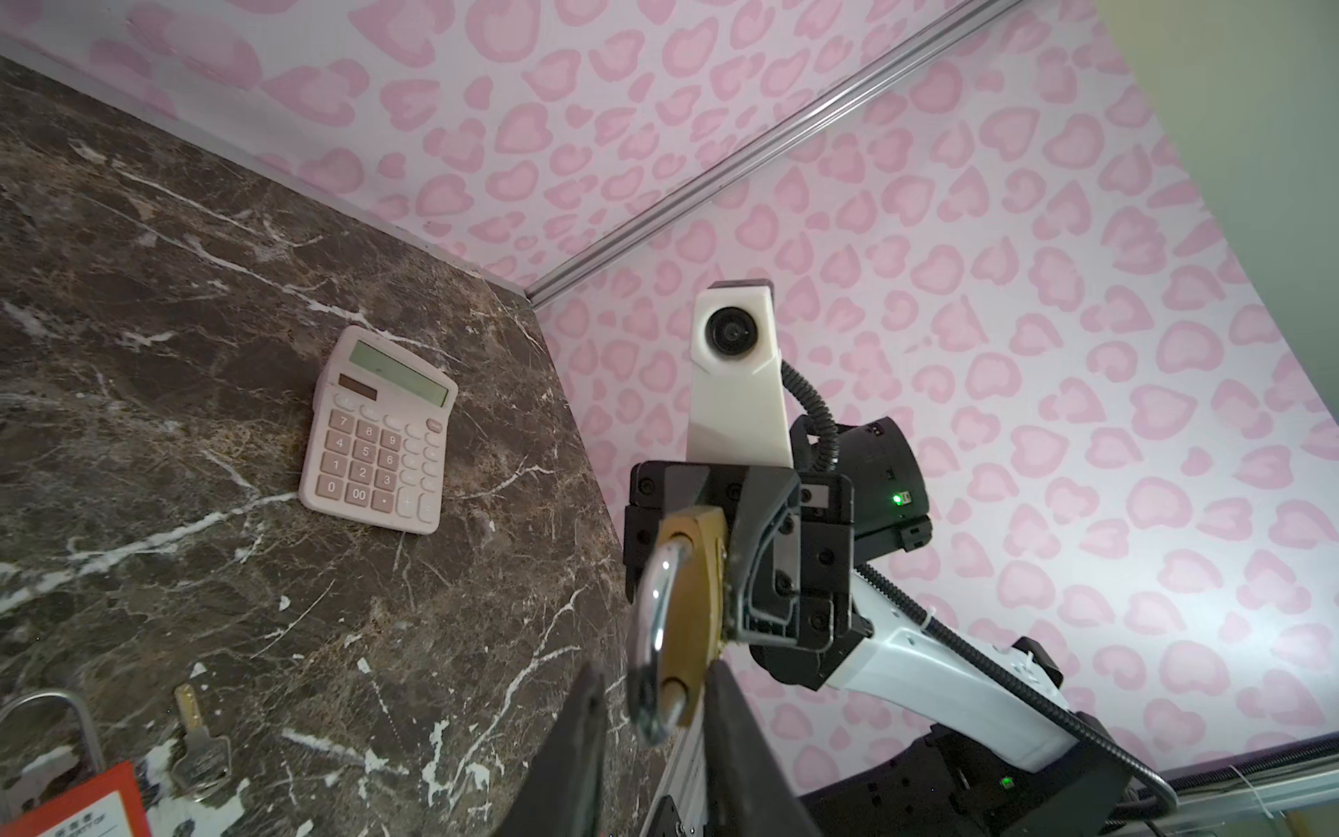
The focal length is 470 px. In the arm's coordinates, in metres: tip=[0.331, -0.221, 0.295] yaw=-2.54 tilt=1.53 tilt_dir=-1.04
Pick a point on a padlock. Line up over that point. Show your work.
Padlock: at (100, 809)
Where the gripper would land: (637, 692)
Offset right in the image ≈ 0.007 m, after correcting for the viewing angle (in raw pixels, the point is left of the landing spot)
Offset up in the image ≈ 0.035 m, after correcting for the viewing angle (in raw pixels, the point is below the landing spot)
Image right, in the arm's axes = (cos(yaw), sin(yaw)) = (cos(-2.54), sin(-2.54)) = (-0.824, -0.566)
Image up, in the arm's axes = (-sin(yaw), cos(yaw)) = (0.566, -0.824)
Move = offset right · image right + offset up · image up = 0.007 · (-0.824, -0.566) + 0.035 · (0.566, -0.824) = (0.014, -0.033) m
New position = tip + move = (0.331, -0.221) + (0.014, -0.033) = (0.345, -0.254) m
Length of the move = √(0.014² + (-0.033)²) = 0.036 m
Already lined up (within 0.02 m)? 0.036 ≥ 0.02, so no
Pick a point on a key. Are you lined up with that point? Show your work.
Key: at (202, 768)
Where the gripper would land: (637, 692)
Offset right in the image ≈ 0.038 m, after correcting for the viewing angle (in raw pixels, the point is left of the landing spot)
Offset up in the image ≈ 0.065 m, after correcting for the viewing angle (in raw pixels, the point is below the landing spot)
Image right, in the arm's axes = (cos(yaw), sin(yaw)) = (cos(-2.54), sin(-2.54)) = (-0.824, -0.566)
Image up, in the arm's axes = (-sin(yaw), cos(yaw)) = (0.566, -0.824)
Move = offset right · image right + offset up · image up = 0.038 · (-0.824, -0.566) + 0.065 · (0.566, -0.824) = (0.005, -0.075) m
New position = tip + move = (0.331, -0.221) + (0.005, -0.075) = (0.336, -0.296) m
Length of the move = √(0.005² + (-0.075)²) = 0.075 m
Lined up (within 0.02 m)? 0.075 ≥ 0.02, so no
